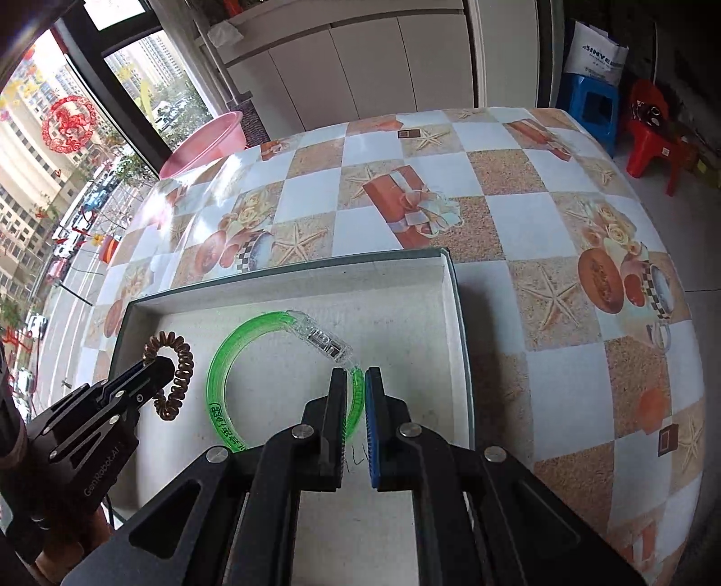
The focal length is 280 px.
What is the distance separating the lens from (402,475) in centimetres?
6.4

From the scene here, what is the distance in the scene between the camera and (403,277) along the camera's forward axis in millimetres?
169

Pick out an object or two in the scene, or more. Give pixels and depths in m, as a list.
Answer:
- pink basin [203, 144]: 0.889 m
- table [540, 216]: 0.174 m

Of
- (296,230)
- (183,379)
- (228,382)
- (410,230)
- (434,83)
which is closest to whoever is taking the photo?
(183,379)

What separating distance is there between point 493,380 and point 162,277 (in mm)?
334

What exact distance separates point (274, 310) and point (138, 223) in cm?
36.1

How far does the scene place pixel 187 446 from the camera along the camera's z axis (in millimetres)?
165

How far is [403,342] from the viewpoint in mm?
162

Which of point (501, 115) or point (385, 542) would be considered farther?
point (501, 115)

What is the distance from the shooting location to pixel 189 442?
0.165 meters

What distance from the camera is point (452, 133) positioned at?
0.245m

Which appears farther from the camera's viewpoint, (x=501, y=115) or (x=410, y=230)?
(x=501, y=115)

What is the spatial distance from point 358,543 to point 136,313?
276 mm

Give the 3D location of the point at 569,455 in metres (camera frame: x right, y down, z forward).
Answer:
(0.125, 0.085, 0.106)

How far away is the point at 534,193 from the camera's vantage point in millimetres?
184

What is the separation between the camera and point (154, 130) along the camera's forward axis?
72.8 cm

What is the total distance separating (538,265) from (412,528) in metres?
0.184

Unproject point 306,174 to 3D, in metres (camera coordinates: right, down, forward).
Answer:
(-0.050, -0.142, 0.268)
